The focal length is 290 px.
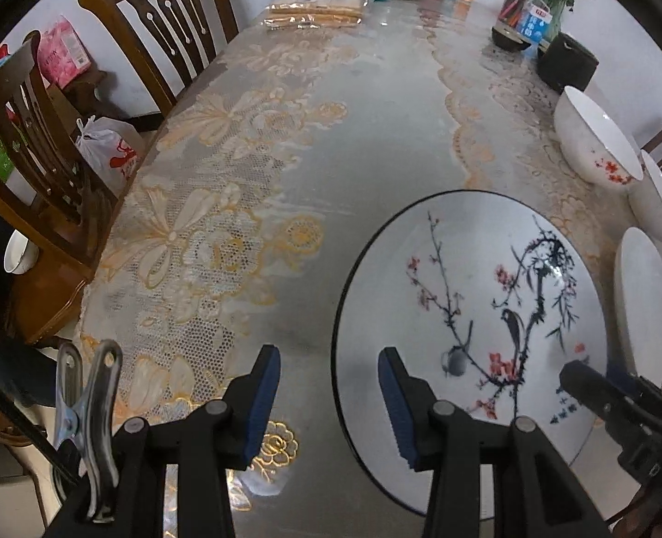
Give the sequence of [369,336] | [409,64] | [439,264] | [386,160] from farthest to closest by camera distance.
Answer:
[409,64] > [386,160] > [439,264] > [369,336]

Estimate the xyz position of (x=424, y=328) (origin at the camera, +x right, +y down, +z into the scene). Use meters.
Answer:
(0.049, 0.031, 0.140)

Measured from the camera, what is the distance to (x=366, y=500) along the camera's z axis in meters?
0.11

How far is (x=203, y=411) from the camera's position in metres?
0.07

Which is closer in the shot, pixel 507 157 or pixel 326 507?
pixel 326 507

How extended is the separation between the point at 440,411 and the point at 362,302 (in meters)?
0.06

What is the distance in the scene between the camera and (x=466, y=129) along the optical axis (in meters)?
0.21

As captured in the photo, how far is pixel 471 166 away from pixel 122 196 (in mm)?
277

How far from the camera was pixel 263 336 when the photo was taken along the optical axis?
14.4cm

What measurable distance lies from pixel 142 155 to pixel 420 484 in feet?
0.98

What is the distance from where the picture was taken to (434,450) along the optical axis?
2.33 inches

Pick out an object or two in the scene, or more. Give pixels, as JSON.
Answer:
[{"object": "lace-patterned tablecloth", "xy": [228, 223]}]

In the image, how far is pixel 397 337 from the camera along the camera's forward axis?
5.41 inches

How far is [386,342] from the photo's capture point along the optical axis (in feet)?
0.44

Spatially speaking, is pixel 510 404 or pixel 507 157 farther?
pixel 507 157

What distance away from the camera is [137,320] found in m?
0.14

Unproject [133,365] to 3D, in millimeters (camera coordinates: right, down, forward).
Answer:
(-120, 57, 133)

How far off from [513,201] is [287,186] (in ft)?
0.47
